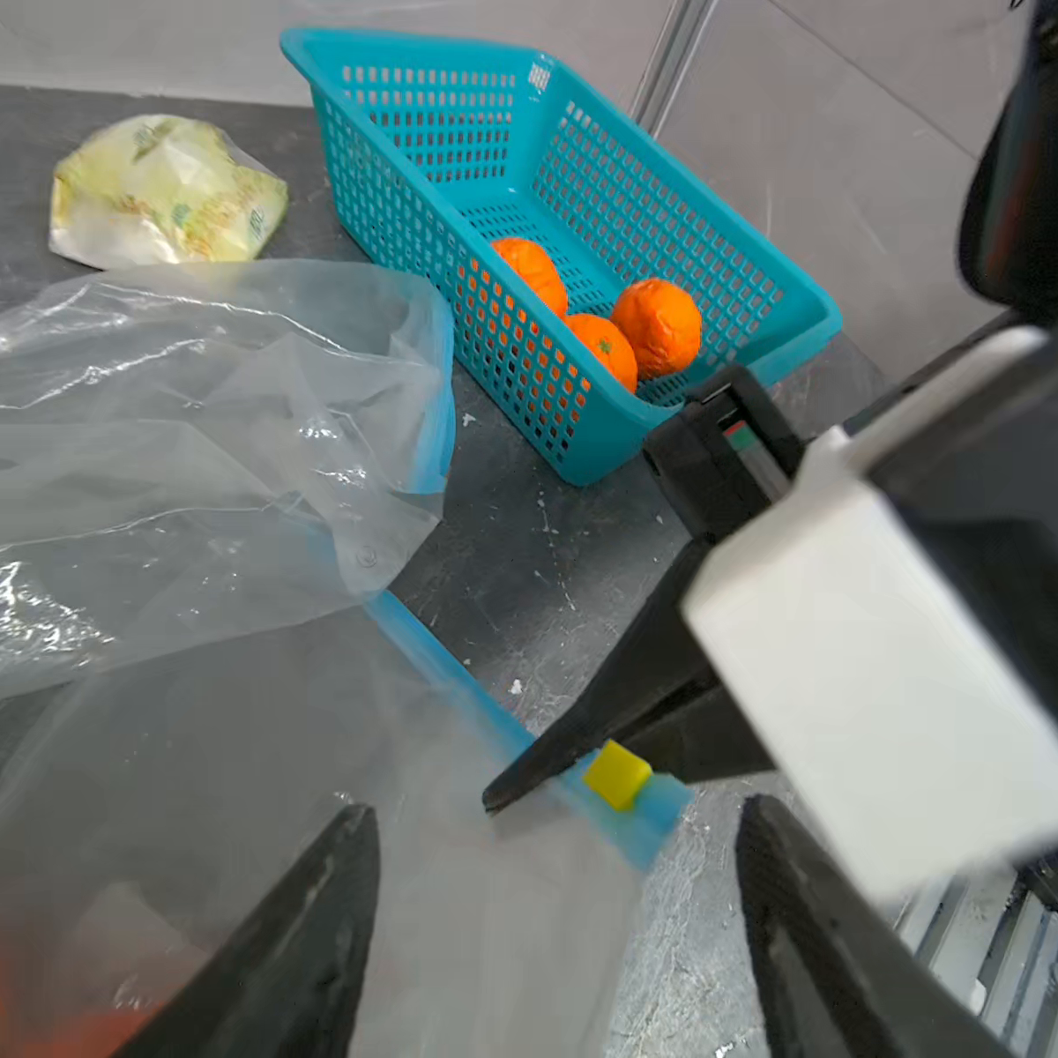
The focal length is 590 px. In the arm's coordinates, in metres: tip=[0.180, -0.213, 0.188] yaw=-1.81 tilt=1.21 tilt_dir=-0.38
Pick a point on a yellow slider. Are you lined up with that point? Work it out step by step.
Yellow slider: pixel (615, 773)
Going straight down, the gripper lands at: (559, 842)
Error right in the image ≈ 0.015 m
Error up in the image ≈ 0.014 m
Image right, in the arm's axes = (cos(yaw), sin(yaw)) = (cos(-1.81), sin(-1.81)) = (-0.237, -0.972)
Image up, in the arm's axes = (-sin(yaw), cos(yaw)) = (0.972, -0.237)
Move = error right × image right + error up × image up = 0.015 × (-0.237, -0.972) + 0.014 × (0.972, -0.237) = (0.010, -0.018) m
Goal = tip + move = (0.180, -0.213) + (0.010, -0.018) = (0.190, -0.231) m
Length of the move = √(0.010² + (-0.018)²) = 0.021 m
Lined up (within 0.02 m)? 0.021 ≥ 0.02, so no
